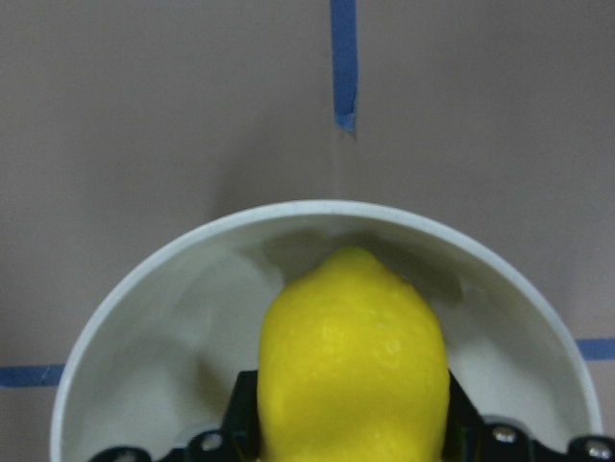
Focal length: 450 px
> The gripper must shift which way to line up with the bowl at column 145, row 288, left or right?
left
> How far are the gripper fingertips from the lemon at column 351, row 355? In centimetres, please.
4 centimetres
